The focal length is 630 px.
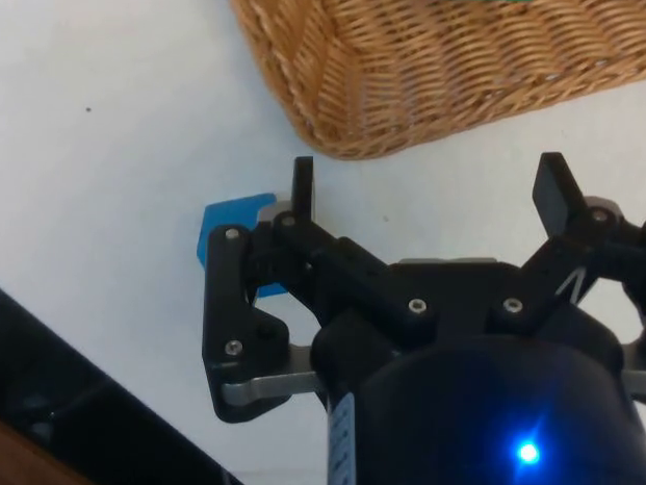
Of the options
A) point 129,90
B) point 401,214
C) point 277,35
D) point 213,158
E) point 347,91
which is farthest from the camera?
point 401,214

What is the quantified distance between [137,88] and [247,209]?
3.94 inches

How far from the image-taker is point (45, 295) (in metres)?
0.49

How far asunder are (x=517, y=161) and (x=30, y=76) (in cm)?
30.3

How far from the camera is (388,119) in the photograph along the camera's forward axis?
33.8cm

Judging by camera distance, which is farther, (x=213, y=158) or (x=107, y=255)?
(x=107, y=255)

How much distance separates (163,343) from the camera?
0.53 metres

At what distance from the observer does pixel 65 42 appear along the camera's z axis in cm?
36.2

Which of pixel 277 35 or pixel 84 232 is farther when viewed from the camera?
pixel 84 232

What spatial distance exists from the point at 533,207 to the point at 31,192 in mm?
340

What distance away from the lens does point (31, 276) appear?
480 mm

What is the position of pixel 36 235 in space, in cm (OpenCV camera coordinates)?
(-20.4, -0.5, 45.4)

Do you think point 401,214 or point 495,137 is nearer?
point 495,137

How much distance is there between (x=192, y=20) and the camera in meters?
0.35

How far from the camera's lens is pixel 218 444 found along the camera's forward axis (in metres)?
0.63

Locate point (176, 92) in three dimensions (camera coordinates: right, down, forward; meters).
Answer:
(-0.088, -0.090, 0.382)

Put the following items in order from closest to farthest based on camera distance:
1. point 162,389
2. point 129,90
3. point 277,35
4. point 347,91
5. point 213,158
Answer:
point 277,35 < point 347,91 < point 129,90 < point 213,158 < point 162,389

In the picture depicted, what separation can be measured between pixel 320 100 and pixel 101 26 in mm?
132

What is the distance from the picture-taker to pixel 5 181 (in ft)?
1.39

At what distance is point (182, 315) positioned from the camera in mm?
508

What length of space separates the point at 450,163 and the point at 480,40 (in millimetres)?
96

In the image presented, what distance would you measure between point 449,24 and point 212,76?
13.8cm

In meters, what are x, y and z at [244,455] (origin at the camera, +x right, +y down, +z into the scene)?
(-0.079, 0.216, 0.640)
